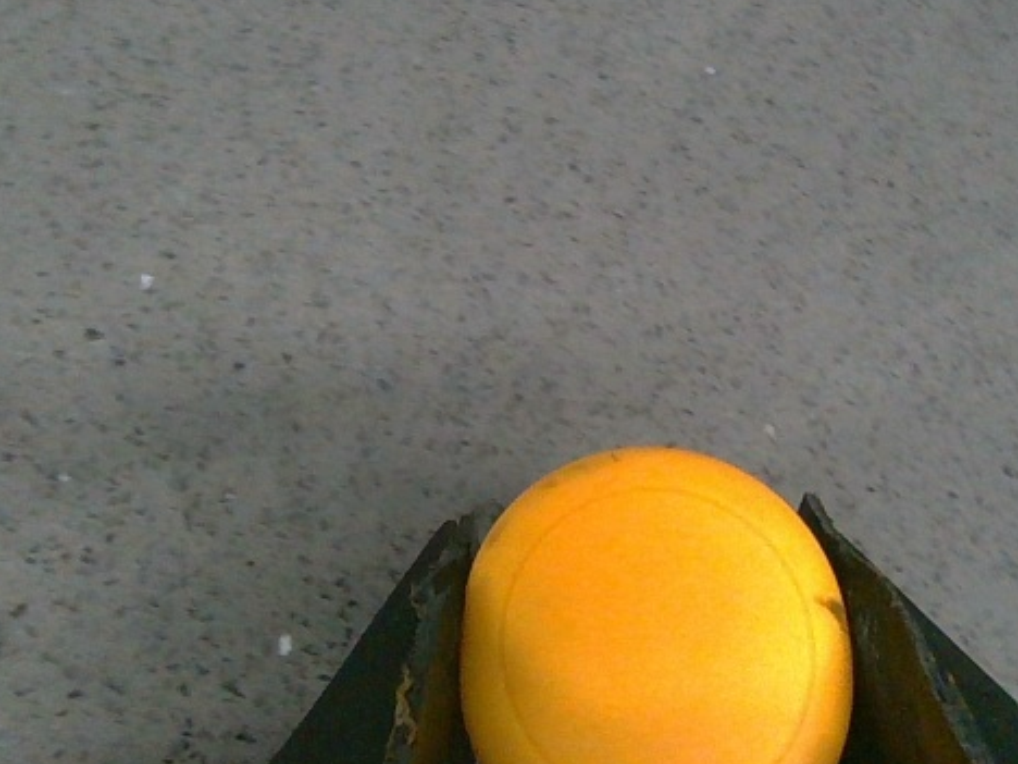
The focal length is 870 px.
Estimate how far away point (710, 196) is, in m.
0.249
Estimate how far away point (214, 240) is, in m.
0.203
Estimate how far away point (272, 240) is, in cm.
20.7
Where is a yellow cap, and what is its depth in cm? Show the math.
Position in the image: (655, 662)
Endpoints: (462, 656), (849, 656)
Span in the image = 849 − 462 = 387 px
Actual span ≈ 3.5 cm
Distance = focal length × actual span / span in the image = 870 × 3.5 / 387 = 7.9 cm
